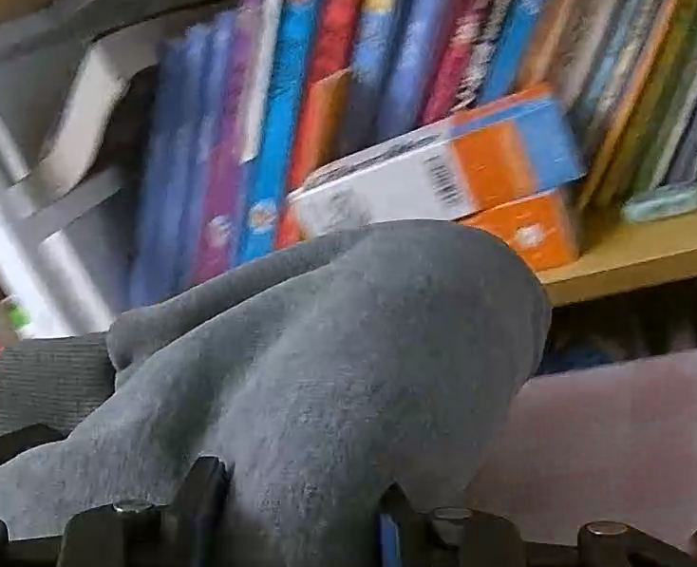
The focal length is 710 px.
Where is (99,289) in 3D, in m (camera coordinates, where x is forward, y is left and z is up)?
(0.521, 0.191, -0.004)

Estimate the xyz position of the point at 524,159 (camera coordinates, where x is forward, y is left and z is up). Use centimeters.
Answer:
(33.0, -8.5, 6.0)

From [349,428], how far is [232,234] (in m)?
0.37

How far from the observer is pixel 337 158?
0.42m

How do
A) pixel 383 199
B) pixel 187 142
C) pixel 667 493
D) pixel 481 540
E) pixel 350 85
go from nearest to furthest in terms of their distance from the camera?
pixel 481 540
pixel 667 493
pixel 383 199
pixel 350 85
pixel 187 142

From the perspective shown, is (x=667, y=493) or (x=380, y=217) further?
(x=380, y=217)

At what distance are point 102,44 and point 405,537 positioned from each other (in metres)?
0.39

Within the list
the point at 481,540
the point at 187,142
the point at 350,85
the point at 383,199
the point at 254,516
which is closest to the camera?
the point at 481,540

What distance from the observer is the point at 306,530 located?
0.375ft

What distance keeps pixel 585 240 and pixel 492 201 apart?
0.06 metres

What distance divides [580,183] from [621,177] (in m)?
0.03

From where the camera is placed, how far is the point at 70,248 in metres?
0.50

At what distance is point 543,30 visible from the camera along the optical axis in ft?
1.12

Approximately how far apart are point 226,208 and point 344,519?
14.98 inches

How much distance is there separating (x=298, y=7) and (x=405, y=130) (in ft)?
0.31

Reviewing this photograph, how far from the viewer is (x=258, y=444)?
0.13m

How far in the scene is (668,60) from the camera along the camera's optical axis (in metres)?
0.32

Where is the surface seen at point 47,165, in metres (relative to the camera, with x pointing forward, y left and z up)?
(0.457, 0.207, 0.084)

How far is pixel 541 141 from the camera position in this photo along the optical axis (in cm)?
32.5

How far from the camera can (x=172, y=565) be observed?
0.09 metres

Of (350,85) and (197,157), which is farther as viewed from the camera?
(197,157)

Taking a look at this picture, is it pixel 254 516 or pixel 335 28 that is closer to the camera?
pixel 254 516

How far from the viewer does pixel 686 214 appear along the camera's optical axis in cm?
33.0
